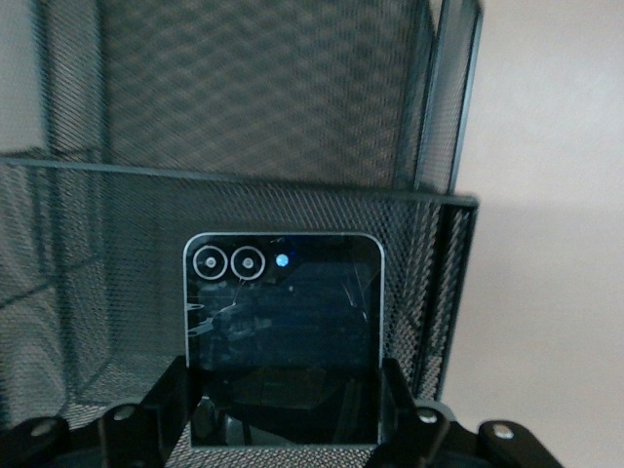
The phone appears at a camera distance of 0.14 meters.
The width of the phone is 0.07 meters.
